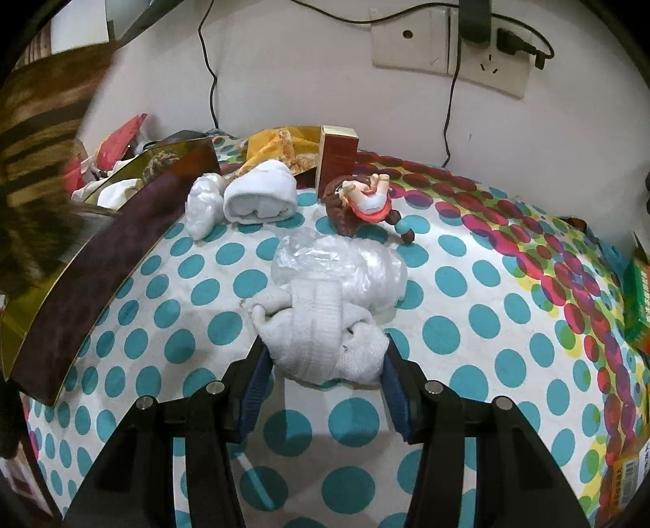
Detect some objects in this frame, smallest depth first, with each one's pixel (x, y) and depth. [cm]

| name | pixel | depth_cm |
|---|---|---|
| clear plastic bag | [373, 276] | 11.8 |
| small doll figurine | [351, 202] | 15.5 |
| clear plastic bag | [204, 204] | 18.7 |

